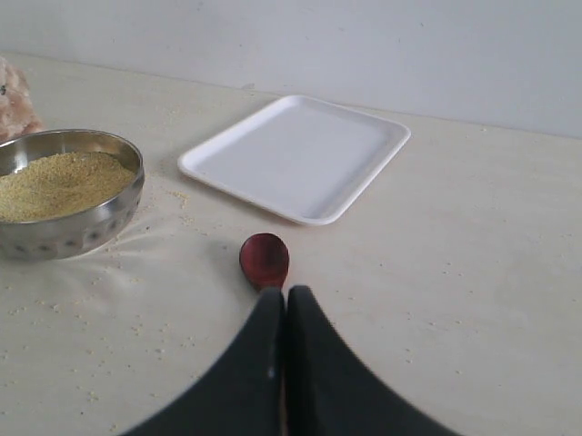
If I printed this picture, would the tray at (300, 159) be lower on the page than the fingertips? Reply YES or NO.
NO.
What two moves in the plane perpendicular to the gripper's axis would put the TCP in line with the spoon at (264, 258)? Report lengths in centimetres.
Move 1.8 cm left and 10.5 cm down.
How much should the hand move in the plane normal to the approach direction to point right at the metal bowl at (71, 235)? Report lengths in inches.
Go 6.1 in left and 2.7 in down.
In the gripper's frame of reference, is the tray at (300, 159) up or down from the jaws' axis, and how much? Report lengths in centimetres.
You'd move 7.0 cm down.
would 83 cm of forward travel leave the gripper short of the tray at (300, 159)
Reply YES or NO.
NO
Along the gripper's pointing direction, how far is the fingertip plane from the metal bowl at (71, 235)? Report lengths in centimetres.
I'd say 20.0 cm.
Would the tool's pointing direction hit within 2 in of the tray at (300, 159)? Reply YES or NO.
NO
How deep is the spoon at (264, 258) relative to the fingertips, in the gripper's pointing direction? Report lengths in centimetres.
23.2 cm from the fingertips.
